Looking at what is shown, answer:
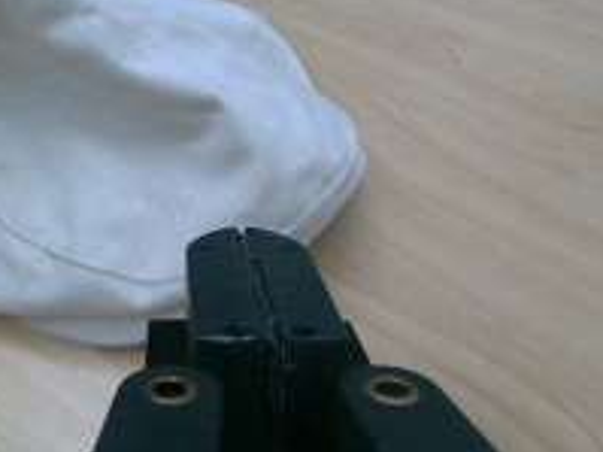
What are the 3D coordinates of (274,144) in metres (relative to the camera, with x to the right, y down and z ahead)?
(-0.009, -0.026, 0.209)

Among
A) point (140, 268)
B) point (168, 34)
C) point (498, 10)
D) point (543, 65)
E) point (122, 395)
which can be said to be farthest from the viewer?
point (498, 10)

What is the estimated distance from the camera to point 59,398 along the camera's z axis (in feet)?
0.635

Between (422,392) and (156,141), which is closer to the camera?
(422,392)

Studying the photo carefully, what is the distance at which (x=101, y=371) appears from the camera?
0.660 feet

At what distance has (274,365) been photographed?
3.18 inches

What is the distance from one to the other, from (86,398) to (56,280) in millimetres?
38

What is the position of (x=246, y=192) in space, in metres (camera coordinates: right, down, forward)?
(-0.017, -0.010, 0.205)

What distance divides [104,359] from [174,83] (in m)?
0.090

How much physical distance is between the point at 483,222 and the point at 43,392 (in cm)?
16.8

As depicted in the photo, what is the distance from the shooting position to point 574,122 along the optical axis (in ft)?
1.001

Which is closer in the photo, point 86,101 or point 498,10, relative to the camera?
point 86,101

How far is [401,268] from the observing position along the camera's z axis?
0.241 metres

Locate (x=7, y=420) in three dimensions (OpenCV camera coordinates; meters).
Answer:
(-0.089, 0.059, 0.186)

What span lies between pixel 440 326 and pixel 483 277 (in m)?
0.028

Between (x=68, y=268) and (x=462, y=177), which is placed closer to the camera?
(x=68, y=268)

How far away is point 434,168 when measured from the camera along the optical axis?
0.918 feet

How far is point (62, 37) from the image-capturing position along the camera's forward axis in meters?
0.199

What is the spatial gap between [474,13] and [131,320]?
262mm

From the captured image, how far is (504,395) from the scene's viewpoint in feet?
0.683

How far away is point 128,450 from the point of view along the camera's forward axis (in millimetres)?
60

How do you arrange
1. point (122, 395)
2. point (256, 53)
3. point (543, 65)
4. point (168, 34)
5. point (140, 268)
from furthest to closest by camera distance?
point (543, 65), point (256, 53), point (168, 34), point (140, 268), point (122, 395)

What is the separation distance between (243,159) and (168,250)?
0.037 meters
